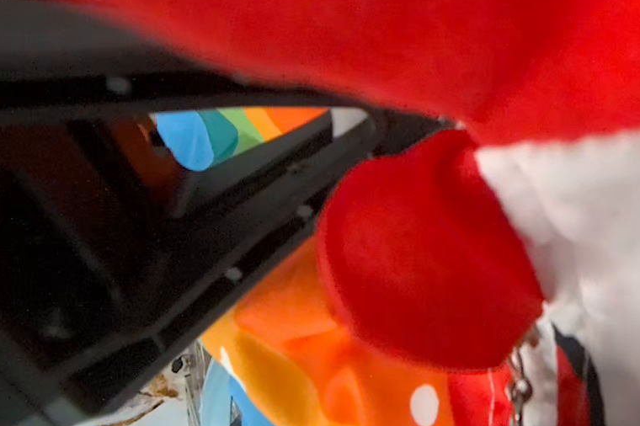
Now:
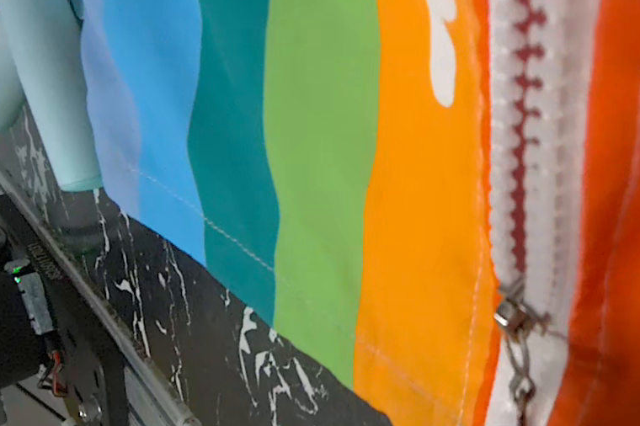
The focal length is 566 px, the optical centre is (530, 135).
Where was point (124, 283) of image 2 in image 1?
out of view
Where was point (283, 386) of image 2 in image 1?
out of view
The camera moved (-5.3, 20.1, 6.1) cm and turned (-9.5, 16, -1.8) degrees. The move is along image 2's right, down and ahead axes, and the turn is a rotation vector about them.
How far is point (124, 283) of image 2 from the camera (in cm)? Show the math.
Same point in image 1: out of view, so can't triangulate
Estimated depth ≈ 27.3 cm
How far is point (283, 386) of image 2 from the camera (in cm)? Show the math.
Same point in image 1: out of view, so can't triangulate
Estimated depth ≈ 18.9 cm
